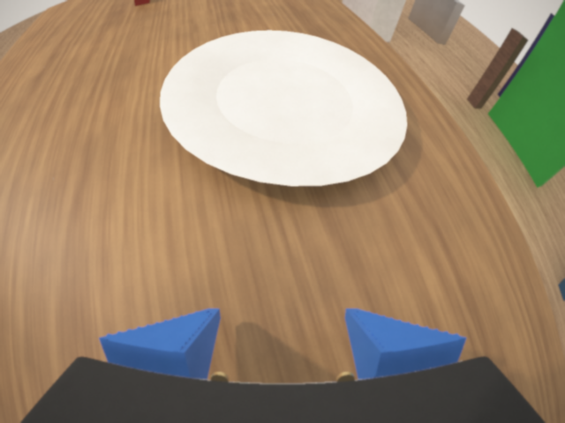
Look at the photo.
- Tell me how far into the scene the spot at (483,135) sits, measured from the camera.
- 159.9 centimeters, roughly.
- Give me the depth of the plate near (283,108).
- I'd say 19.4 centimeters.
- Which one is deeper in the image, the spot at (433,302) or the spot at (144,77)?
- That would be the spot at (144,77).
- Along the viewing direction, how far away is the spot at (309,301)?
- Looks like 13.5 centimeters.
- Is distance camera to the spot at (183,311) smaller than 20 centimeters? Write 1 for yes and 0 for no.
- 1
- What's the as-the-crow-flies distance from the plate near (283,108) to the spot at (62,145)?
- Looks like 17.6 centimeters.
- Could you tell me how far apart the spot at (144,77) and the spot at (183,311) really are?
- Around 20.3 centimeters.
